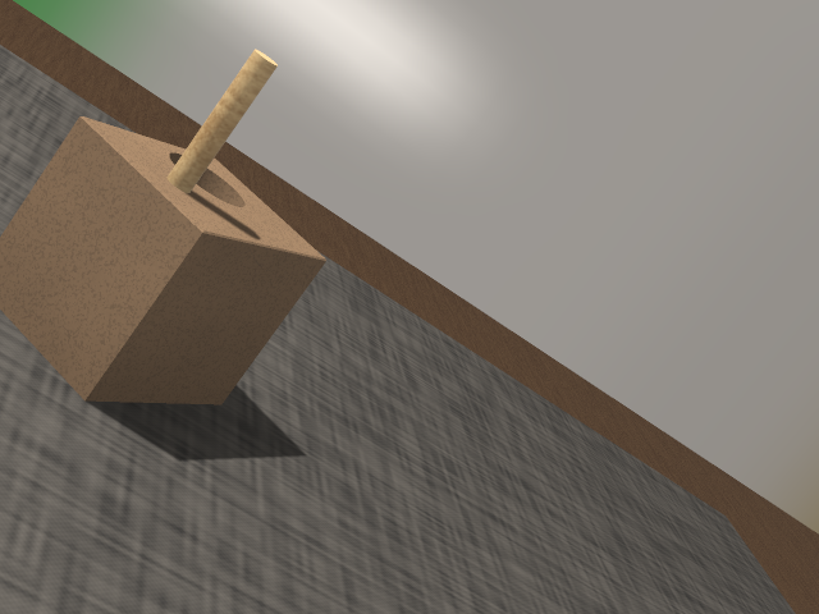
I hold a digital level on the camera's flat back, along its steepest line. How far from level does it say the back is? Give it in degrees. 78
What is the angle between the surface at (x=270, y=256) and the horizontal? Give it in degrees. 90
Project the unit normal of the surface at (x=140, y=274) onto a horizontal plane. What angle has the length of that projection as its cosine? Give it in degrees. 0
